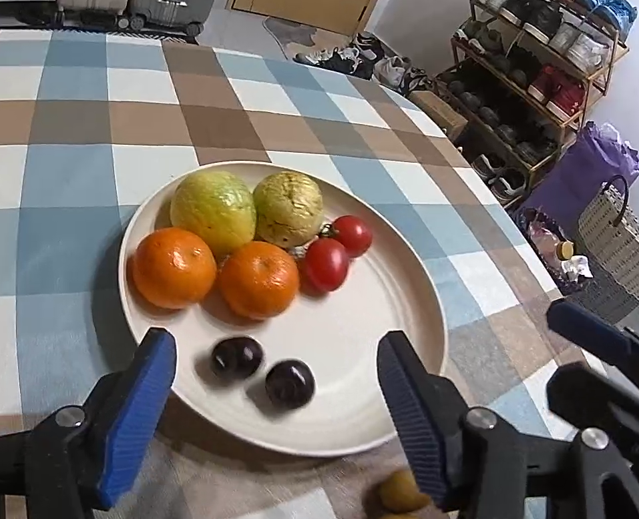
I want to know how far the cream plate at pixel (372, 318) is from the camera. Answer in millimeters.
The camera is 281 mm from the cream plate at pixel (372, 318).

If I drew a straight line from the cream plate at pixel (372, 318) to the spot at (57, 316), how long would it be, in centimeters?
roughly 19.9 cm

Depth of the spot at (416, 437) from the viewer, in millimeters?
Close to 89 mm.

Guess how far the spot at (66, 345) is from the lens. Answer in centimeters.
The camera is 17.9 cm from the spot at (66, 345).

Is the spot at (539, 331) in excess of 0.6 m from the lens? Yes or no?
no

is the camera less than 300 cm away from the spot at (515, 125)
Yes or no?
yes

